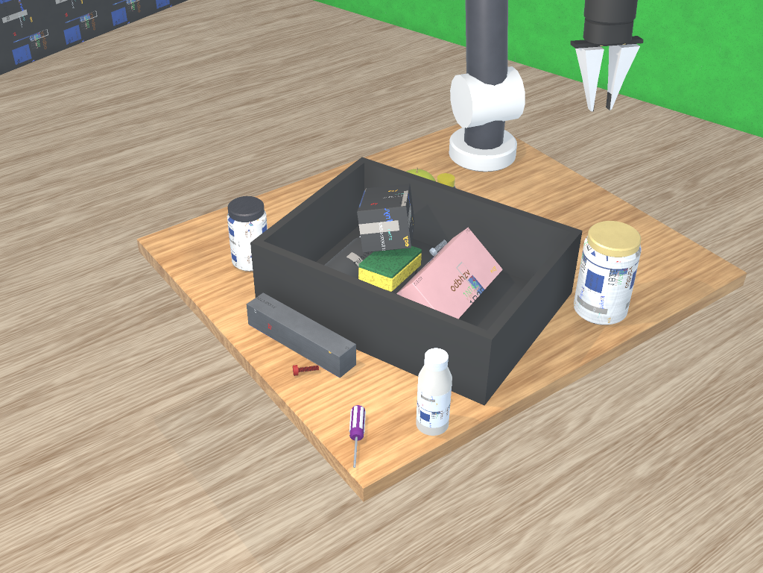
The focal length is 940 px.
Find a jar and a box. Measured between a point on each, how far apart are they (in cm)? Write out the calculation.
Jar: pixel (244, 228), depth ≈ 147.4 cm
Box: pixel (454, 276), depth ≈ 141.5 cm
Offset across the image ≈ 33.3 cm
Depth offset = 147.4 − 141.5 = 5.9 cm
Distance = √(offset across the image² + depth offset²) = √(33.3² + 5.9²) = 33.8 cm
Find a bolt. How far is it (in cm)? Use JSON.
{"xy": [301, 369], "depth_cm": 133.6}
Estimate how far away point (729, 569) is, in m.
2.088
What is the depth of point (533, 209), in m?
1.688
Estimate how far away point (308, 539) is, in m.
2.140
